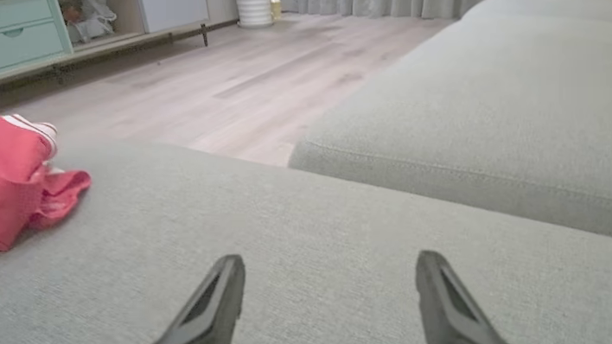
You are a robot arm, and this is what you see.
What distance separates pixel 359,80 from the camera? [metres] The camera is 2.154 m from pixel 359,80.
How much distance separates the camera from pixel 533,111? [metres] The depth is 0.603 m.
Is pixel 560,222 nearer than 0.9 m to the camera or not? yes
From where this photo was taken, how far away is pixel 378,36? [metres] Estimated at 3.087 m.
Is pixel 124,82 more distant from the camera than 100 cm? yes
